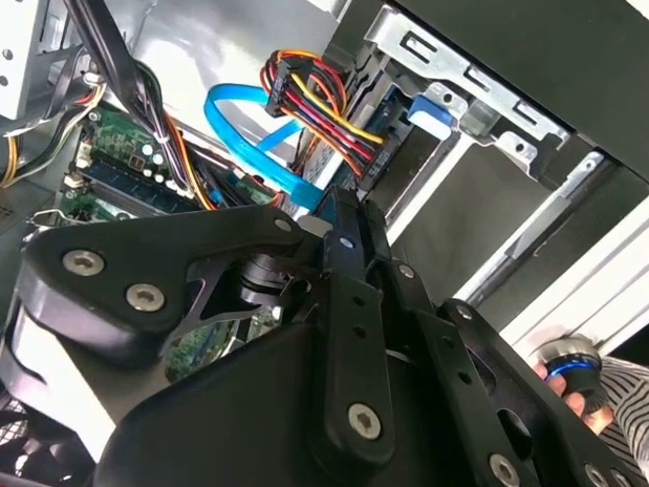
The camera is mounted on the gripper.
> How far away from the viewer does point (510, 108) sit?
14.4 centimeters
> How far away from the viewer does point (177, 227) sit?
9.3 centimeters
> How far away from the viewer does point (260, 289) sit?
11.1 centimeters
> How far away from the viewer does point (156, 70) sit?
29.9 centimeters
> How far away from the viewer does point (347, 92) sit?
22.4 centimeters
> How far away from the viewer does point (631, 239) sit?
36.6 centimeters
